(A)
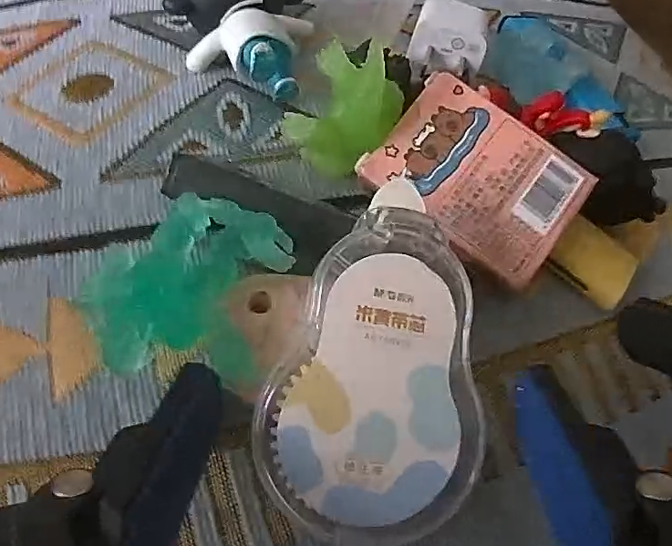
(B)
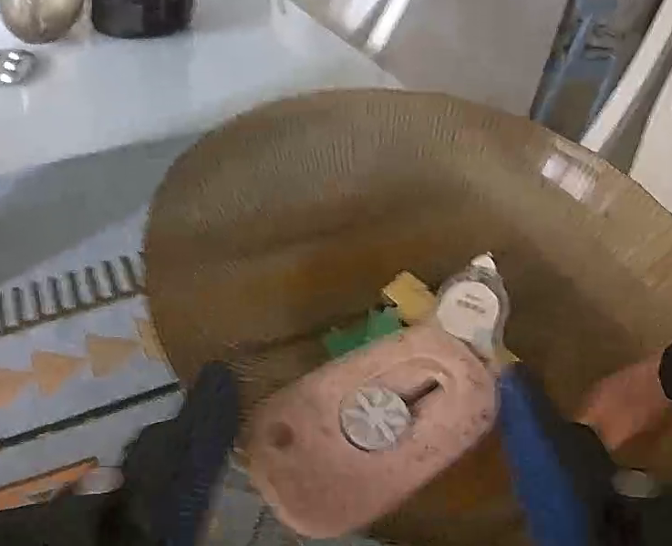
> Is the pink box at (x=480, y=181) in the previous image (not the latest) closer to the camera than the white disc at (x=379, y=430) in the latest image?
no
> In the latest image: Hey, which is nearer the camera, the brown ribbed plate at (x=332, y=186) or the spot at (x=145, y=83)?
the brown ribbed plate at (x=332, y=186)
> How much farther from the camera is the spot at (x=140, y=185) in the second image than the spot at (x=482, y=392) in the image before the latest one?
7.5 inches
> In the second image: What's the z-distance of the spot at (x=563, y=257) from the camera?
12.5 inches
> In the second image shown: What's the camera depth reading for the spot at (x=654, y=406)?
7.1 inches
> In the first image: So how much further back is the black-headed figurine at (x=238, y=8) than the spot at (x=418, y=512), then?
2.7 inches
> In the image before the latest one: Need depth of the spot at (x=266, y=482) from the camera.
4.4 inches
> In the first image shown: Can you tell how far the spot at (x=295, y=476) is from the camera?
4.1 inches
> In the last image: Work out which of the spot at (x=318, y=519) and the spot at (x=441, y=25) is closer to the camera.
the spot at (x=318, y=519)
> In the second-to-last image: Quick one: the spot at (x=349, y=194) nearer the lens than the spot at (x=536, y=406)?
no
